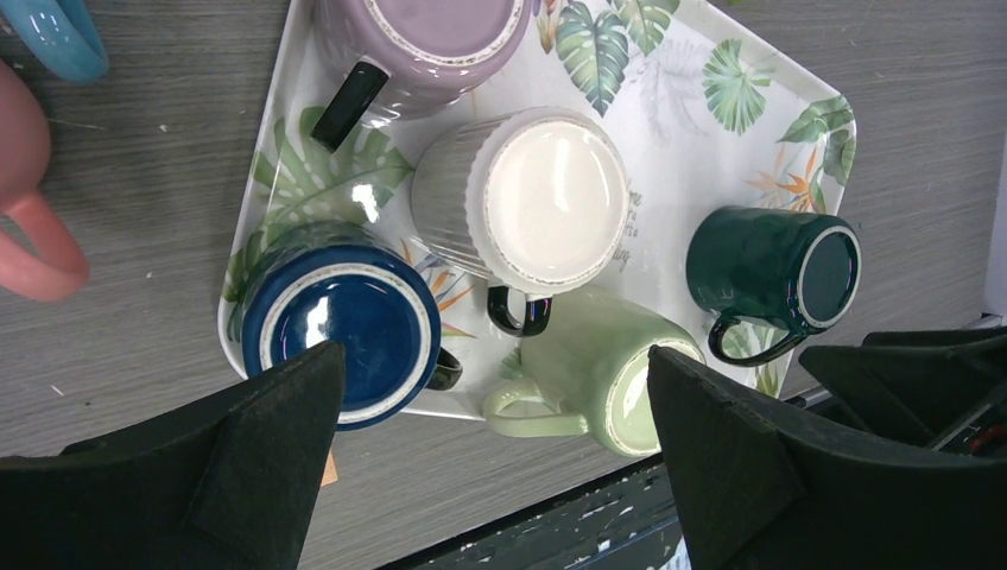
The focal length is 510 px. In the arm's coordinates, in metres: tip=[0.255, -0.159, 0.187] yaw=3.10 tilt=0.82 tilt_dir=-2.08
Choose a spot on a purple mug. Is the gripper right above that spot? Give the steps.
Purple mug: at (424, 48)
Where the gripper would land: (415, 303)
Offset right in the image ≈ 0.004 m
Offset up in the image ≈ 0.103 m
Image right, in the arm's axes = (cos(yaw), sin(yaw)) = (cos(3.10), sin(3.10)) = (-0.999, 0.042)
Image up, in the arm's axes = (-sin(yaw), cos(yaw)) = (-0.042, -0.999)
Move = offset right × image right + offset up × image up = 0.004 × (-0.999, 0.042) + 0.103 × (-0.042, -0.999) = (-0.008, -0.103) m
Goal = tip + move = (0.255, -0.159) + (-0.008, -0.103) = (0.247, -0.262) m
Distance to move = √((-0.008)² + (-0.103)²) = 0.103 m
Lined up (within 0.02 m)? 0.103 ≥ 0.02, so no
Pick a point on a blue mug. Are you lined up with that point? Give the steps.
Blue mug: at (50, 38)
Where the gripper would land: (415, 303)
Offset right in the image ≈ -0.115 m
Offset up in the image ≈ 0.093 m
Image right, in the arm's axes = (cos(yaw), sin(yaw)) = (cos(3.10), sin(3.10)) = (-0.999, 0.042)
Image up, in the arm's axes = (-sin(yaw), cos(yaw)) = (-0.042, -0.999)
Move = offset right × image right + offset up × image up = -0.115 × (-0.999, 0.042) + 0.093 × (-0.042, -0.999) = (0.111, -0.098) m
Goal = tip + move = (0.255, -0.159) + (0.111, -0.098) = (0.366, -0.257) m
Distance to move = √(0.111² + (-0.098)²) = 0.148 m
Lined up (within 0.02 m)? 0.148 ≥ 0.02, so no
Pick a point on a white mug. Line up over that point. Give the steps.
White mug: at (519, 183)
Where the gripper would land: (415, 303)
Offset right in the image ≈ 0.042 m
Offset up in the image ≈ 0.051 m
Image right, in the arm's axes = (cos(yaw), sin(yaw)) = (cos(3.10), sin(3.10)) = (-0.999, 0.042)
Image up, in the arm's axes = (-sin(yaw), cos(yaw)) = (-0.042, -0.999)
Move = offset right × image right + offset up × image up = 0.042 × (-0.999, 0.042) + 0.051 × (-0.042, -0.999) = (-0.044, -0.049) m
Goal = tip + move = (0.255, -0.159) + (-0.044, -0.049) = (0.211, -0.208) m
Distance to move = √((-0.044)² + (-0.049)²) = 0.066 m
Lined up to begin with (within 0.02 m)? 0.066 ≥ 0.02, so no
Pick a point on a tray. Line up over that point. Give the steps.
Tray: at (732, 130)
Where the gripper would land: (415, 303)
Offset right in the image ≈ 0.274 m
Offset up in the image ≈ 0.100 m
Image right, in the arm's axes = (cos(yaw), sin(yaw)) = (cos(3.10), sin(3.10)) = (-0.999, 0.042)
Image up, in the arm's axes = (-sin(yaw), cos(yaw)) = (-0.042, -0.999)
Move = offset right × image right + offset up × image up = 0.274 × (-0.999, 0.042) + 0.100 × (-0.042, -0.999) = (-0.278, -0.088) m
Goal = tip + move = (0.255, -0.159) + (-0.278, -0.088) = (-0.023, -0.247) m
Distance to move = √((-0.278)² + (-0.088)²) = 0.292 m
Lined up to begin with (within 0.02 m)? 0.292 ≥ 0.02, so no
